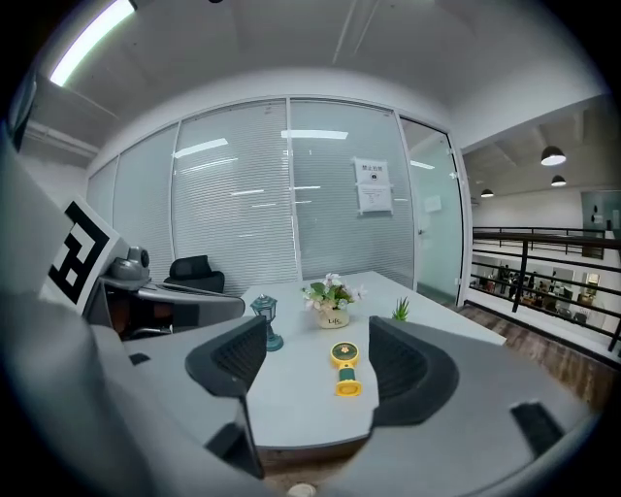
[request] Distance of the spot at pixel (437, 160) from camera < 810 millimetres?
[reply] no
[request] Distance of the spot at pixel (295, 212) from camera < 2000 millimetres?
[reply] yes
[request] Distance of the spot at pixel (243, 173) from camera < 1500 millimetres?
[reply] yes
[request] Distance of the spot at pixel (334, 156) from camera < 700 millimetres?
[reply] no
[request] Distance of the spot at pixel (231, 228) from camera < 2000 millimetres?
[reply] yes
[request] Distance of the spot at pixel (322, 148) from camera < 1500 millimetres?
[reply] yes
